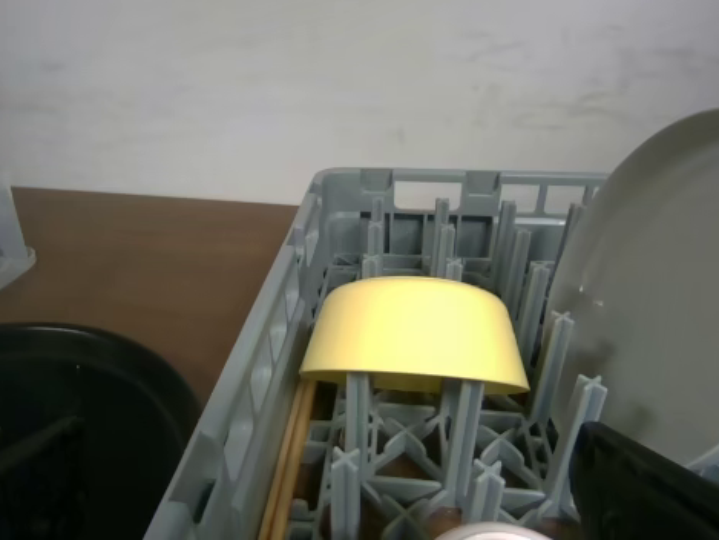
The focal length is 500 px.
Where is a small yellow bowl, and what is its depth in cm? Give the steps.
Location: (414, 330)
Edges: (314, 327), (513, 340)
Apparent size = sqrt((513 - 314)^2 + (340 - 327)^2) = 199 px
Physical size: about 9.8 cm
Depth = focal length * physical size / apparent size = 500 * 9.8 / 199 = 24.6 cm
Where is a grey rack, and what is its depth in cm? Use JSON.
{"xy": [512, 241], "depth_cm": 45.2}
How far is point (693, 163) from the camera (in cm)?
26.3
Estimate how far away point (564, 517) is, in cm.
25.3
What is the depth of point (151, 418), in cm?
32.8
